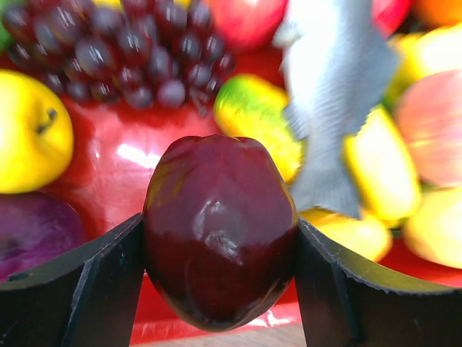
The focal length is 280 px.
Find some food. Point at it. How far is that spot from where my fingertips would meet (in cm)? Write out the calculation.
Where the fingertips would meet: at (220, 222), depth ≈ 14.8 cm
Food: at (220, 218), depth ≈ 9.7 cm
Forward = object depth − fingertip depth = 9.7 − 14.8 = -5.1 cm
Right of the fingertips ≈ 0.3 cm
Down from the fingertips ≈ -1.0 cm
Total distance = √(forward² + right² + down²) = √((-5.1)² + 0.3² + (-1.0)²) = 5.2 cm
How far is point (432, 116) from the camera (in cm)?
17.4
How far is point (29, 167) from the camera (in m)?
0.174
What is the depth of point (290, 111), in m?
0.197
